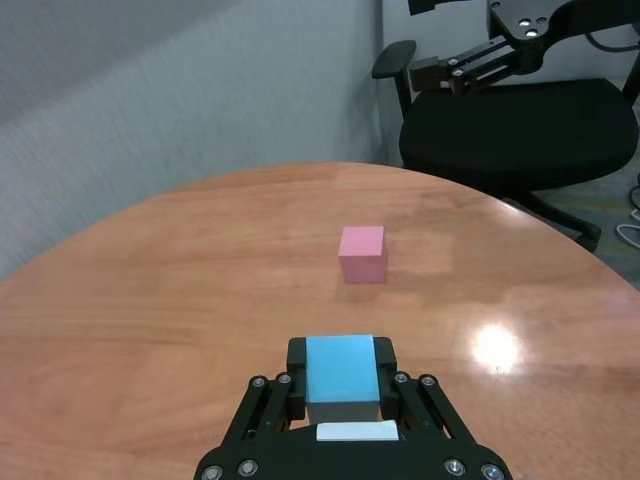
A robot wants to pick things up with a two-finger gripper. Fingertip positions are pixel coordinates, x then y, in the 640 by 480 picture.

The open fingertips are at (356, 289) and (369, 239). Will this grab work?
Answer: Yes

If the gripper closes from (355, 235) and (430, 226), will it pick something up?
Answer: No

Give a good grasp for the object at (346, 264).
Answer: [[332, 262], [401, 263]]

